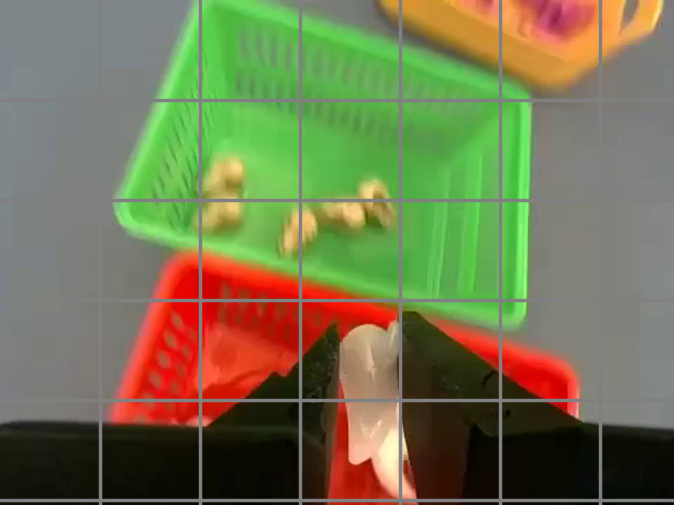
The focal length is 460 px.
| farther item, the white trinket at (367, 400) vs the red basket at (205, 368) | the red basket |
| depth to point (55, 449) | 33 millimetres |
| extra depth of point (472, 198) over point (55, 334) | 62 millimetres |
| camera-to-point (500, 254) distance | 214 millimetres |
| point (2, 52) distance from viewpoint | 223 millimetres |
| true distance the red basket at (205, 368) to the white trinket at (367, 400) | 98 millimetres |
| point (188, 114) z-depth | 186 millimetres |
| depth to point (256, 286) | 162 millimetres |
